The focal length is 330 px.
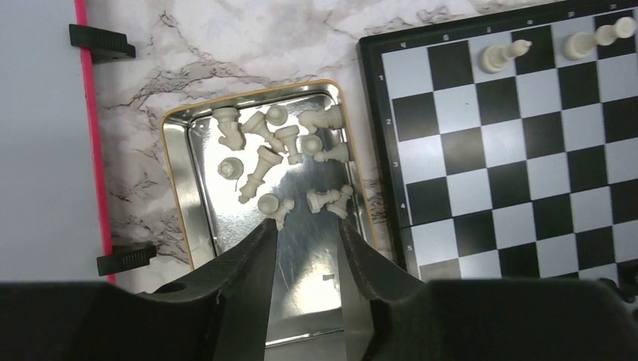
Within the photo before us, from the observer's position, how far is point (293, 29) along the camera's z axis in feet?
0.80

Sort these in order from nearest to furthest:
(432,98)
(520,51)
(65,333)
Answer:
(65,333) → (520,51) → (432,98)

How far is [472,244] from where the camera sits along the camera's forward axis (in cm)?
25.1

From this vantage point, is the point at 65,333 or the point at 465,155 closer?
the point at 65,333

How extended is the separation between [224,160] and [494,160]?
203 mm

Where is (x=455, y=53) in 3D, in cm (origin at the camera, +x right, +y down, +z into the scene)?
(9.7, -9.5, 23.6)

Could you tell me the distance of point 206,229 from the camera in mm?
251

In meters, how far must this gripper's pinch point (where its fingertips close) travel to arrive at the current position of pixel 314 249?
0.12

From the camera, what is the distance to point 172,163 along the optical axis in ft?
0.80

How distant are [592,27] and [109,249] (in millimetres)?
386

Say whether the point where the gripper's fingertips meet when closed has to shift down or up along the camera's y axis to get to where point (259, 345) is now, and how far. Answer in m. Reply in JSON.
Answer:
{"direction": "down", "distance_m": 0.031}

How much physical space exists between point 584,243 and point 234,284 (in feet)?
0.96

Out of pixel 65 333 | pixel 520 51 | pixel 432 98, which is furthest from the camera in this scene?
pixel 432 98

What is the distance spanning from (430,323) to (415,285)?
0.04m

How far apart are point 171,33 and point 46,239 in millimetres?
164

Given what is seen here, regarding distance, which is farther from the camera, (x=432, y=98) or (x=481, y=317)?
(x=432, y=98)

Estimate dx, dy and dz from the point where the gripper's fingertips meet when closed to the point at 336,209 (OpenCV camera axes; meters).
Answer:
(0.018, 0.000, 0.099)

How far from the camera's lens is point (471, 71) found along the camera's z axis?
0.779 feet

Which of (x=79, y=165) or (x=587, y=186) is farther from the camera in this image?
(x=587, y=186)

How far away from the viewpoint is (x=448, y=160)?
24.4 cm

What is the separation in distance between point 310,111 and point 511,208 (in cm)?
17.1

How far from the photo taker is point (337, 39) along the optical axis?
0.811 ft

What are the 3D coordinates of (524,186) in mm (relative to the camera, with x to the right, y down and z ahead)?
(155, 2, 248)

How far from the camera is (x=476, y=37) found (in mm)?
235

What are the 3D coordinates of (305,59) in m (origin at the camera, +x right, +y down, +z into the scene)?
(-0.012, -0.095, 0.247)

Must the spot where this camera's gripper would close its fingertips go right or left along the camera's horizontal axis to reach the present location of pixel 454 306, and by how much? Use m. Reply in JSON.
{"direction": "right", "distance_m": 0.020}

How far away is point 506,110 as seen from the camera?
242 millimetres
